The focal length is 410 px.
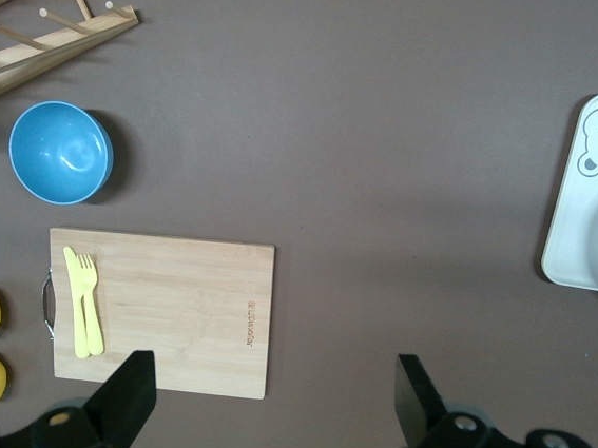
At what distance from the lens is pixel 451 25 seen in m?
0.535

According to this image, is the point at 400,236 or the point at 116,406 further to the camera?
the point at 400,236

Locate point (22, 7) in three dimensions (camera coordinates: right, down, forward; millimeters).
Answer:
(-380, -298, 560)

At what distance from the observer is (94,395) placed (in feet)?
0.385

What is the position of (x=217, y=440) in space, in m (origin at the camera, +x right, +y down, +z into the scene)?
(-0.129, 0.343, 0.647)

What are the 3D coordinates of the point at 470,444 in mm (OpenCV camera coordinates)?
(41, 53, 97)

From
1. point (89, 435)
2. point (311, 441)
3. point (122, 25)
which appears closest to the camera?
point (89, 435)

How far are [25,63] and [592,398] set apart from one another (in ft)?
3.043

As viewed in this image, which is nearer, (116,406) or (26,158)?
(116,406)

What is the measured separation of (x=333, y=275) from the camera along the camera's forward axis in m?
0.597

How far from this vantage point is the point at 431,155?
56.3cm

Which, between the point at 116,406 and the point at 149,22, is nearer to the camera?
the point at 116,406

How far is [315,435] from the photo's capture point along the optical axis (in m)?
0.638

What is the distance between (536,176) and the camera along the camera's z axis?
56.1 cm

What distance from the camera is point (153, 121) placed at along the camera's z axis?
1.885 ft

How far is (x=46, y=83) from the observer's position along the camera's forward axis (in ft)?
1.883

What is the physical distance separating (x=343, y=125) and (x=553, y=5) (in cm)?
31.1

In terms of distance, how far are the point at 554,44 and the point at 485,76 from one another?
9.6 cm

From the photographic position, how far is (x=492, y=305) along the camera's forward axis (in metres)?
0.592

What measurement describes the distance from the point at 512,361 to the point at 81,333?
64.5cm

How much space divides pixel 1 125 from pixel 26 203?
0.116 m

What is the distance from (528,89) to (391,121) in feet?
0.616

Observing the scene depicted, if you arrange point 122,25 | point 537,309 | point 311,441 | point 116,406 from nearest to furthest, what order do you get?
point 116,406, point 122,25, point 537,309, point 311,441
